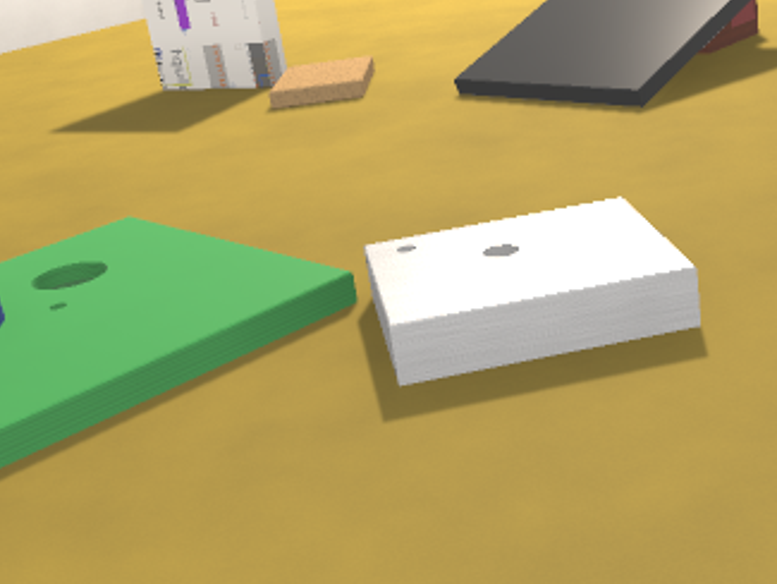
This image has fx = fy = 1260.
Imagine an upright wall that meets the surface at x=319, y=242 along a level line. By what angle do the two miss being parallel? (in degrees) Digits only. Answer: 90
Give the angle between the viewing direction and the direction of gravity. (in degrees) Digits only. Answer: 69
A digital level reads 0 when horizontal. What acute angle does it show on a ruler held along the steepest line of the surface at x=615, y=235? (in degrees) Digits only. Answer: 0
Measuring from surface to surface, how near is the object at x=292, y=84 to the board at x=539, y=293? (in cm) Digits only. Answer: 28.0
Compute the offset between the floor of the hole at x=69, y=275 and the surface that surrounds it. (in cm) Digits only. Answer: 0.6
